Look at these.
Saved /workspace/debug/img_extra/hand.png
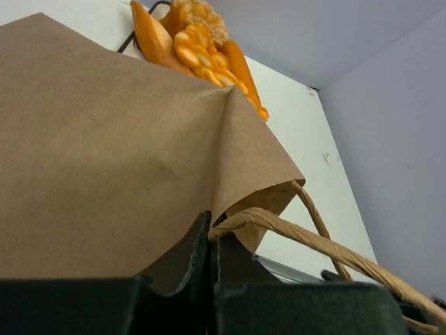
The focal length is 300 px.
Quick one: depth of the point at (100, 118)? 25.2 centimetres
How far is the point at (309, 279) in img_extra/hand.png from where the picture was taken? 57.5 centimetres
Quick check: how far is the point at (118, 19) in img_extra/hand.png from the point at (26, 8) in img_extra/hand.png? 14.4 centimetres
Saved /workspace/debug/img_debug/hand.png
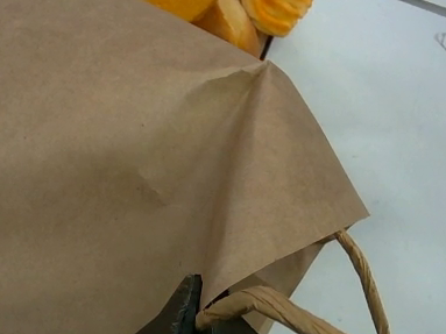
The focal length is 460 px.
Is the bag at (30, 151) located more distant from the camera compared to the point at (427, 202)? no
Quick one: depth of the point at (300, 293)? 41.4 centimetres
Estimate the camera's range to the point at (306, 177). 14.4 centimetres
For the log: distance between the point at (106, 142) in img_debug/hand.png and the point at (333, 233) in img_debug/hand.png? 9.5 centimetres
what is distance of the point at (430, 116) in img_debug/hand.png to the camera 63.6 centimetres
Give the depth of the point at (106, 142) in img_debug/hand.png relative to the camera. 18.1 centimetres
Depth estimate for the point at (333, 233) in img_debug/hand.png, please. 14.3 centimetres
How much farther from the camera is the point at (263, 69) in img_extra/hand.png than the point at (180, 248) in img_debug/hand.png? 63.9 centimetres
